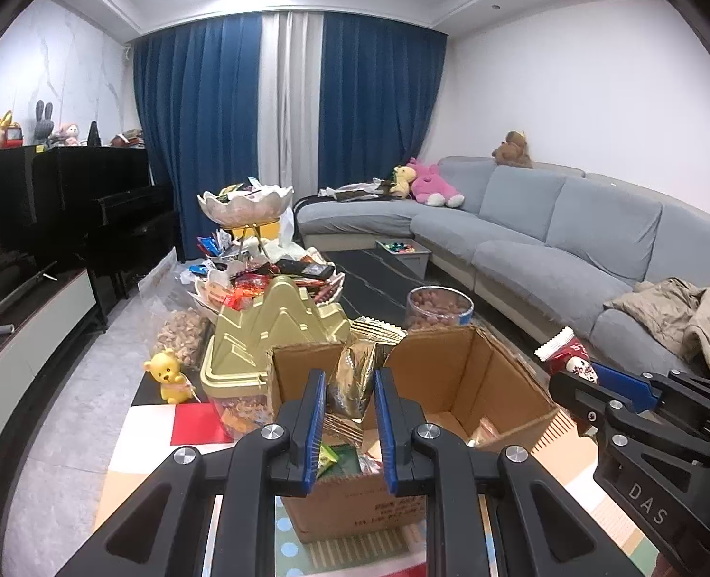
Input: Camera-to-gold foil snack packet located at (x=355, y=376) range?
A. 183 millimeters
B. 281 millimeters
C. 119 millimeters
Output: C
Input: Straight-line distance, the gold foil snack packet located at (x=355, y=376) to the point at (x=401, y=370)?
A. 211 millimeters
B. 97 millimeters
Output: A
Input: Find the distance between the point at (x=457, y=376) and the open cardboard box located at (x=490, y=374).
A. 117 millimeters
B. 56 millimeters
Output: B
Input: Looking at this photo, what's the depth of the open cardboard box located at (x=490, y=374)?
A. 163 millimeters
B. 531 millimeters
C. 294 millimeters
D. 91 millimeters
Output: C
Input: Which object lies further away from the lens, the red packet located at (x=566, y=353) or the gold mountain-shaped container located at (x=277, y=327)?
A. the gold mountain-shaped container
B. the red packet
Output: A
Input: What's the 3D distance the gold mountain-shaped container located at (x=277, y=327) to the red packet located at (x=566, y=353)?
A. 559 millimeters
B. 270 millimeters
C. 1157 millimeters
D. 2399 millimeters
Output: B
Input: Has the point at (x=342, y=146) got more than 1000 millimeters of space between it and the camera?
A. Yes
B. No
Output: A
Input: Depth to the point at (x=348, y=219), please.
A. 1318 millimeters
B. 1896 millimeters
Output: B
